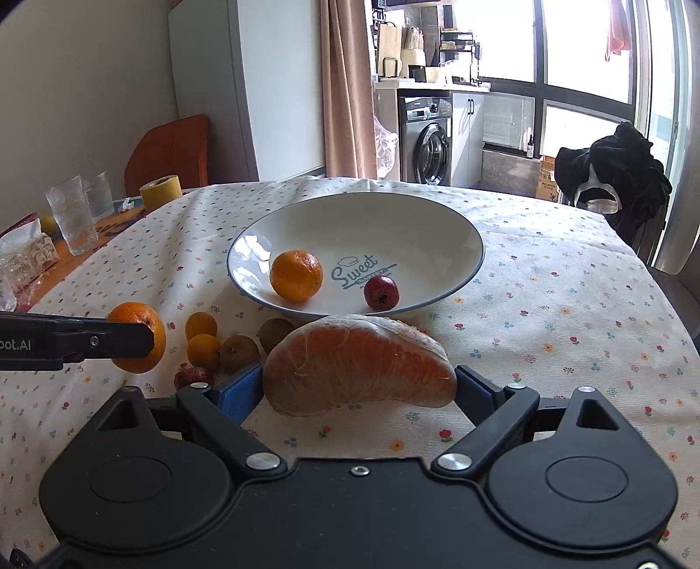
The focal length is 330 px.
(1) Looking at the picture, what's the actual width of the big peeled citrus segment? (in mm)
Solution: 36 mm or so.
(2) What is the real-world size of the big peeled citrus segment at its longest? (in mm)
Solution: About 75 mm.
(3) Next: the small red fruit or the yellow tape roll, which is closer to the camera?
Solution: the small red fruit
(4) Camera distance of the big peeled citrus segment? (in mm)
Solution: About 123 mm.
